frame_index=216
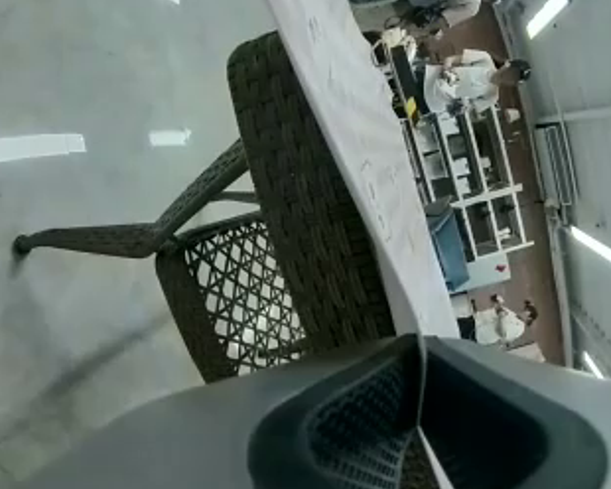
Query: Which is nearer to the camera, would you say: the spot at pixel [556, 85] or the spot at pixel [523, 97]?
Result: The spot at pixel [556, 85]
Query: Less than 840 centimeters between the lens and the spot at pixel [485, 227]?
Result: Yes
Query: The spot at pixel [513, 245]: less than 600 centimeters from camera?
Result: Yes
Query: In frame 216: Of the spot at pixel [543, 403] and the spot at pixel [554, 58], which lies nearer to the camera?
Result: The spot at pixel [543, 403]
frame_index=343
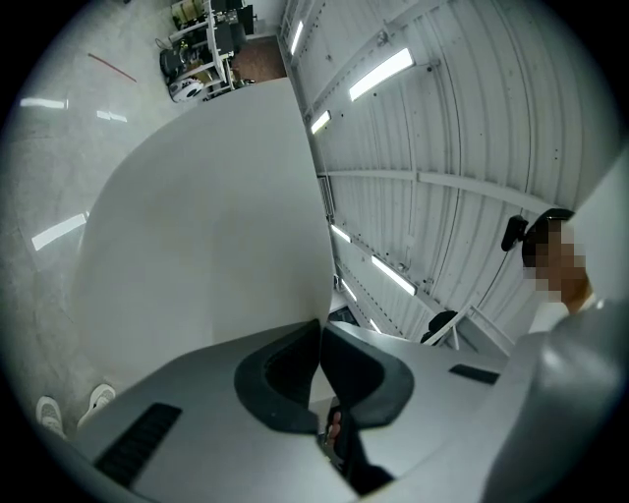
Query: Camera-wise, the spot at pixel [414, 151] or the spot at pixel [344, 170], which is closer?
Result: The spot at pixel [414, 151]
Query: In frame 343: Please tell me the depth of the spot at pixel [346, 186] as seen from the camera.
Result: 401 centimeters
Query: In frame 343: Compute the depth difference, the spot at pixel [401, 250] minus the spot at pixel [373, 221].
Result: -55 centimeters
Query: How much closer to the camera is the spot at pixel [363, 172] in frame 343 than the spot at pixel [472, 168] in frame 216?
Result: 124 centimeters
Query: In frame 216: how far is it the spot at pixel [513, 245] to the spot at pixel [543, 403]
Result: 558 centimeters
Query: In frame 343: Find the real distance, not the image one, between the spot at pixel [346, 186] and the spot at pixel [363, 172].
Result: 103 centimeters
